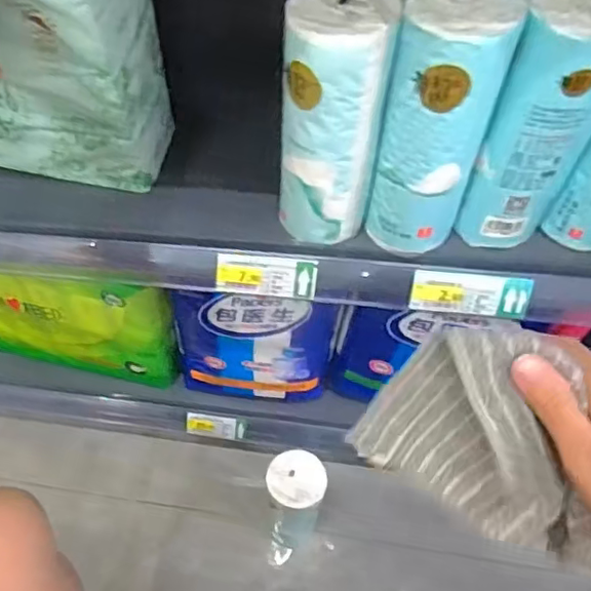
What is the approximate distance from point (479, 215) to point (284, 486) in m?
0.384

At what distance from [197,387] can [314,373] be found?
0.582 ft

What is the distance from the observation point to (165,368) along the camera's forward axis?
2.760 ft

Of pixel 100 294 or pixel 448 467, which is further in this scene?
pixel 100 294

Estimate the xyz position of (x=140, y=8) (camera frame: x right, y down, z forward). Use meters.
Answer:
(-0.133, -0.234, 0.515)

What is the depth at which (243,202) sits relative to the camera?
647 mm

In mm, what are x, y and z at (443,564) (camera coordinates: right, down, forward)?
(222, 414, 904)

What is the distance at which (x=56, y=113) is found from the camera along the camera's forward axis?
0.545 m

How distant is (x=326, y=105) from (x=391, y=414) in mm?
229

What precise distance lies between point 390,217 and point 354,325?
0.294 meters

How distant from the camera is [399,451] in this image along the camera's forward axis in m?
0.417

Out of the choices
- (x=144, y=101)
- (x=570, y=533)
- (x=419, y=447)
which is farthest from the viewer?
(x=144, y=101)

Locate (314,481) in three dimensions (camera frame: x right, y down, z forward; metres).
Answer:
(0.022, 0.237, 0.734)

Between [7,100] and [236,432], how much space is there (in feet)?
1.768

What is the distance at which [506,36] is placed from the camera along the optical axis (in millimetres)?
436

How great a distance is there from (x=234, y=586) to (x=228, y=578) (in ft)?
0.047

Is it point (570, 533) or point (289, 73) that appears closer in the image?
point (570, 533)

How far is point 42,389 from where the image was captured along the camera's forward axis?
0.917m

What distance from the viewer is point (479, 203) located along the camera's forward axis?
1.868 feet

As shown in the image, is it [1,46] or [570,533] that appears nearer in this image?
[570,533]

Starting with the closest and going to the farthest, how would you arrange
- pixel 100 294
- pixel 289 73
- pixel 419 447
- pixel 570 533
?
1. pixel 570 533
2. pixel 419 447
3. pixel 289 73
4. pixel 100 294

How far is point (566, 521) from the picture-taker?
1.207ft

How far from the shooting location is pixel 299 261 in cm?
58.4
